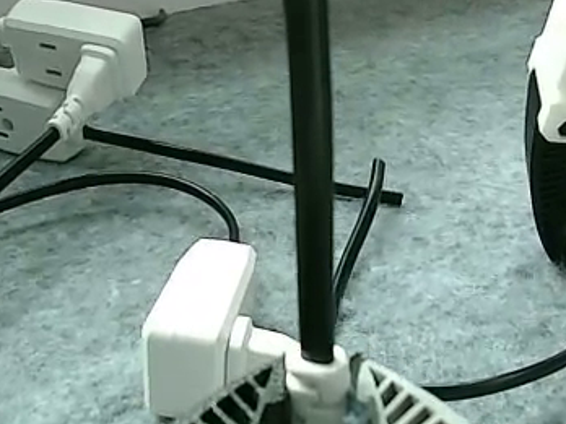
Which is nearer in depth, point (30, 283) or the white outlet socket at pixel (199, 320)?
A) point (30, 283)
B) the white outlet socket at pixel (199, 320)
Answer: B
